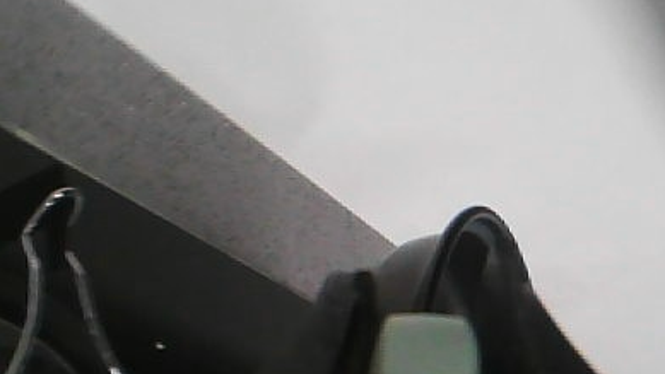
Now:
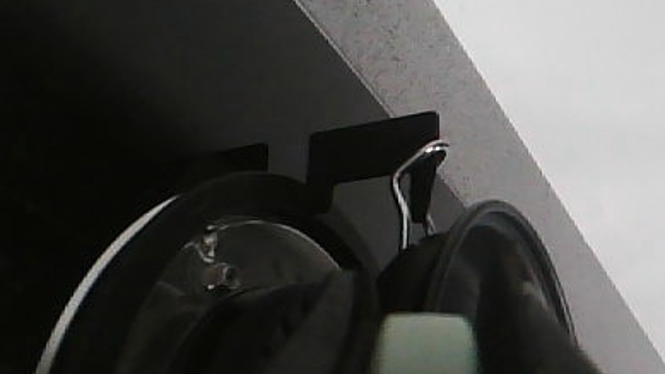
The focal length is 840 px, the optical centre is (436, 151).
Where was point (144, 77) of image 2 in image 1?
out of view
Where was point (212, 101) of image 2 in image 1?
out of view
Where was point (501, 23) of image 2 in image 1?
[231, 67]
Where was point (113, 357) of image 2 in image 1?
out of view
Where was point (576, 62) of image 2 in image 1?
[320, 90]
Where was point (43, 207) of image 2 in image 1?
out of view
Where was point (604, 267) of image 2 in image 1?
hidden
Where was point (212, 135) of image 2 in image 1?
out of view
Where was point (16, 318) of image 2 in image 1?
out of view
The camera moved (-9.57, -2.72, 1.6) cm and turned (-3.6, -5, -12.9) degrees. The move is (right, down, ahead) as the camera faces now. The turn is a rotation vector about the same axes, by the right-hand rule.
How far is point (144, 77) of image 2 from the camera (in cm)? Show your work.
In image 1: out of view, so can't triangulate
Depth by eye ~ 24.8 cm
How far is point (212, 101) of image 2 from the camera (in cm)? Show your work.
In image 1: out of view, so can't triangulate
Depth by eye ~ 27.6 cm
